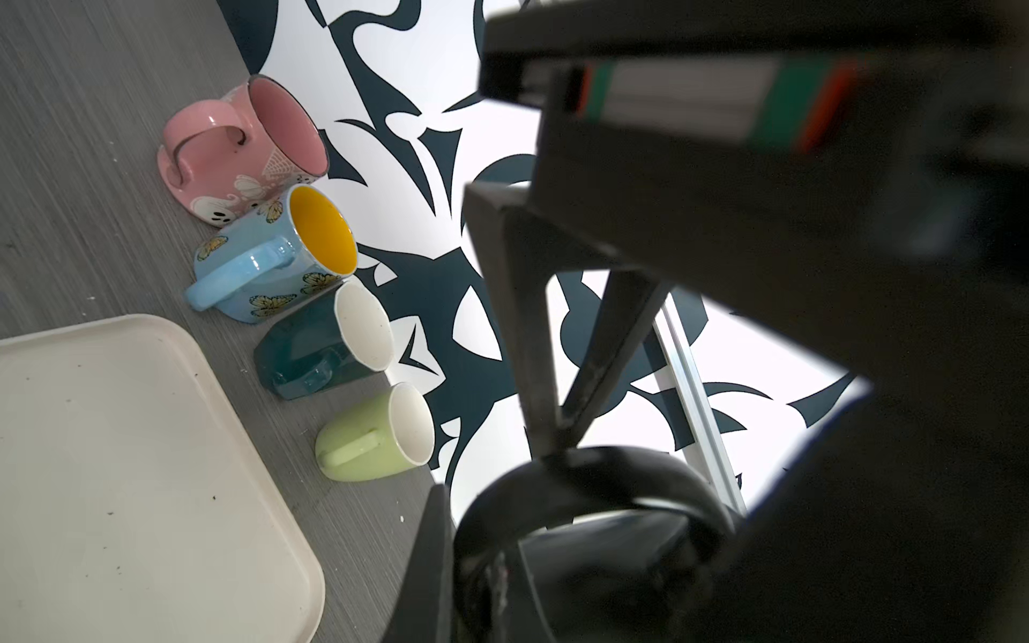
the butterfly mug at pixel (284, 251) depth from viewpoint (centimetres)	28
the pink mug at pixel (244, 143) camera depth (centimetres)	29
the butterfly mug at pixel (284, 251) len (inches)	6
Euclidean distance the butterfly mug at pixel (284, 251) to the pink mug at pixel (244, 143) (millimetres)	94
